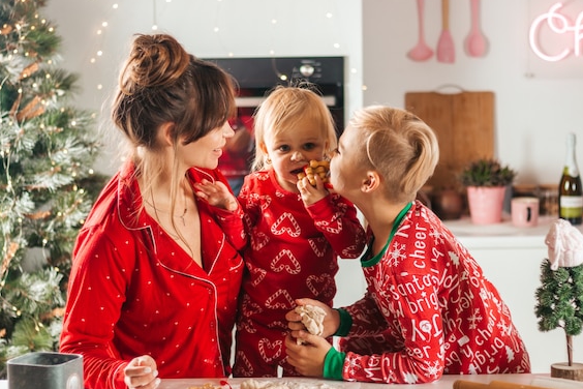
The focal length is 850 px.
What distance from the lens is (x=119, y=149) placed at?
5.99 ft

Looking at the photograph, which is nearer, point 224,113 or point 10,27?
point 224,113

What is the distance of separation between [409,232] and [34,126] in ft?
6.94

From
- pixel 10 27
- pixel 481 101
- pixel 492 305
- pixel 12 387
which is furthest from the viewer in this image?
pixel 481 101

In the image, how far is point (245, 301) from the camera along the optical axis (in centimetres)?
199

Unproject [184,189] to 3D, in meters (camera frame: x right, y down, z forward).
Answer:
(-0.24, -0.01, 1.89)

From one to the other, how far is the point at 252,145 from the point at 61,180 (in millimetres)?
778

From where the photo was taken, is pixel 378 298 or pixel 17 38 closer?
pixel 378 298

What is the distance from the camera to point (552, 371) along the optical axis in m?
1.60

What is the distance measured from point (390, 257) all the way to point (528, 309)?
2.16 m

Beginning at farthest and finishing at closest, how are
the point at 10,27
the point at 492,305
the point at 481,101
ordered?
the point at 481,101, the point at 10,27, the point at 492,305

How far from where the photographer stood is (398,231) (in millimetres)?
1644

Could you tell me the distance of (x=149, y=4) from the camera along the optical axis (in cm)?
347

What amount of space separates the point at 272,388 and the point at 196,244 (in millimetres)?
469

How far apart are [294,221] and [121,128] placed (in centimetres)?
45

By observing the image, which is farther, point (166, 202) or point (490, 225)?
point (490, 225)

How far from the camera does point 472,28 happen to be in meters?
4.18

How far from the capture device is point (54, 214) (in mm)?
3389

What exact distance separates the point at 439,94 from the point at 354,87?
827 millimetres

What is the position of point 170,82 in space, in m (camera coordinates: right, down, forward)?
(-0.24, -0.23, 1.71)

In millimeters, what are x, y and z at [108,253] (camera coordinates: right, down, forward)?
(-362, 117, 1671)

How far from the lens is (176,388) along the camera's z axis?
1.54m

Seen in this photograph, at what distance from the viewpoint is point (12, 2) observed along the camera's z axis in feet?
10.9
